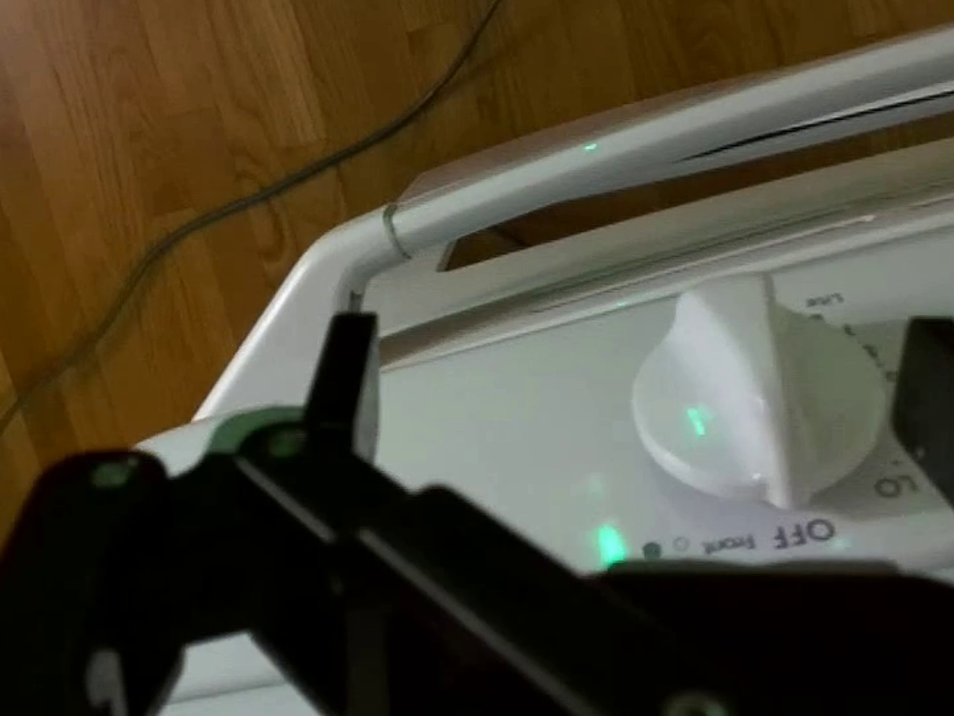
need width of the knob @ (757, 388)
A. 47 millimetres B. 78 millimetres C. 127 millimetres
A.
